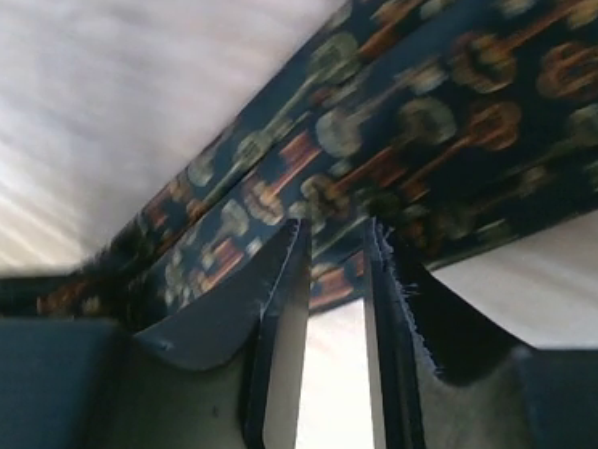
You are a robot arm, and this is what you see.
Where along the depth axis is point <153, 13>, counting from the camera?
Its depth is about 17.4 centimetres.
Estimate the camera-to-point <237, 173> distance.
The depth is 17.0 centimetres.
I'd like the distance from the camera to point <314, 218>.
Approximately 15.5 centimetres.
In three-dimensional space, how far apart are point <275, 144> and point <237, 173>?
Roughly 1.9 centimetres.
